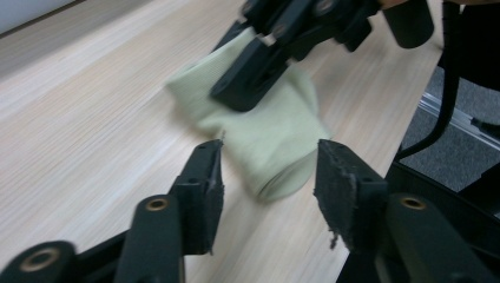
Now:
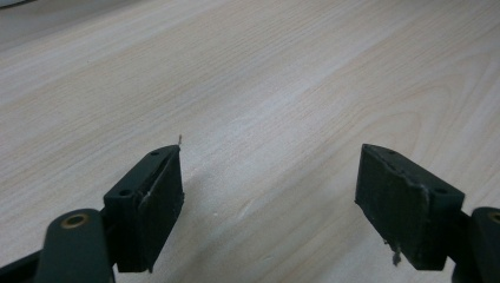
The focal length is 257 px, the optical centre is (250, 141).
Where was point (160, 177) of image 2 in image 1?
on the gripper
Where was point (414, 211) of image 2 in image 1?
on the gripper
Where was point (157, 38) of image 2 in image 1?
out of view
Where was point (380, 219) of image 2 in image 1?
on the gripper
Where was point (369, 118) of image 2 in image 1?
hidden
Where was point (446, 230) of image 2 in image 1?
on the gripper
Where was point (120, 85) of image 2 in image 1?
out of view
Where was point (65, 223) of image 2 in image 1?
on the gripper
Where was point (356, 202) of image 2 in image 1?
on the gripper
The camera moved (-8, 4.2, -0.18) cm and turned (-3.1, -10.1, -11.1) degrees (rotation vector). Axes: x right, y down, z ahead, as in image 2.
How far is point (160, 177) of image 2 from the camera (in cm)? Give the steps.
Same point in image 1: it moves with the camera, so can't triangulate
Estimated depth ≈ 7.6 cm
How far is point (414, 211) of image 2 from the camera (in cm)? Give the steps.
Same point in image 1: it moves with the camera, so can't triangulate
Estimated depth ≈ 6.2 cm
